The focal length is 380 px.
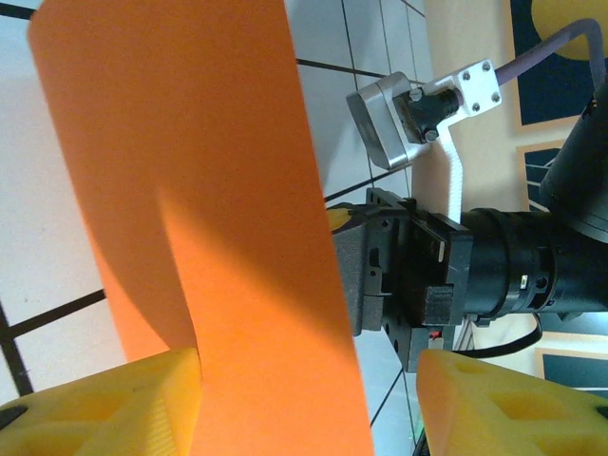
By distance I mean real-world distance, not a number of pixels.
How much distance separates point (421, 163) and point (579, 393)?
13.8 centimetres

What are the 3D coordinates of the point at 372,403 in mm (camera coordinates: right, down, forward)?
(63, 154, 332)

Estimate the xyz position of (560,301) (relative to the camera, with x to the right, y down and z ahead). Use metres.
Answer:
(0.130, 0.036, 0.187)

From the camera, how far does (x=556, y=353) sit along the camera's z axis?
641 mm

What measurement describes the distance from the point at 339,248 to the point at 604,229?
0.384 feet

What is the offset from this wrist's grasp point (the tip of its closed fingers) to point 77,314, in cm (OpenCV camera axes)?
(-8.2, -0.4, 4.0)

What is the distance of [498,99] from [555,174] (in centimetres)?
5.3

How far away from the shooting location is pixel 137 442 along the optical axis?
0.200ft

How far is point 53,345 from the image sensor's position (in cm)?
12.7

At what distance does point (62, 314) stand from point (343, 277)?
0.114m

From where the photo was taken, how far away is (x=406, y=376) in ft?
1.315

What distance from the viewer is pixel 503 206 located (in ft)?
2.040

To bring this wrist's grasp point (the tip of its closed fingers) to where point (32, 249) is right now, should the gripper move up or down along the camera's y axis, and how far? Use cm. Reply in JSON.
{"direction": "up", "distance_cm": 2.8}

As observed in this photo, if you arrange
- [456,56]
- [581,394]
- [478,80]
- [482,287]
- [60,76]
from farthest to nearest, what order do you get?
[456,56]
[482,287]
[478,80]
[60,76]
[581,394]

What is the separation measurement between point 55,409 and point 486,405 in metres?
0.075

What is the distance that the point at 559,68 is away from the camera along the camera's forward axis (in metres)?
0.541

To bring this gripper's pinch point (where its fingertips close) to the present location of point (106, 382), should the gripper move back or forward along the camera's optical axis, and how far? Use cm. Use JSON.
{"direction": "back", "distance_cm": 2.1}

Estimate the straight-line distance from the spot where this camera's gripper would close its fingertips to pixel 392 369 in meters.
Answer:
0.310

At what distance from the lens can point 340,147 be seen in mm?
307

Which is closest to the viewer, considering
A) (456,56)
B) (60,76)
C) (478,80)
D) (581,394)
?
(581,394)

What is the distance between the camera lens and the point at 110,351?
143 mm

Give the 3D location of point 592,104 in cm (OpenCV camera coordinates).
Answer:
(12.7, -5.5, 16.3)

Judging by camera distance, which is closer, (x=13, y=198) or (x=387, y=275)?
(x=13, y=198)

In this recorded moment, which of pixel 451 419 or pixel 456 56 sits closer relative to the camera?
pixel 451 419

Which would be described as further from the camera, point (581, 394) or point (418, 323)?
point (418, 323)

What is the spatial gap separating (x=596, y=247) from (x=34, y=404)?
22.3 cm

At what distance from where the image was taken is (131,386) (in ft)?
0.236
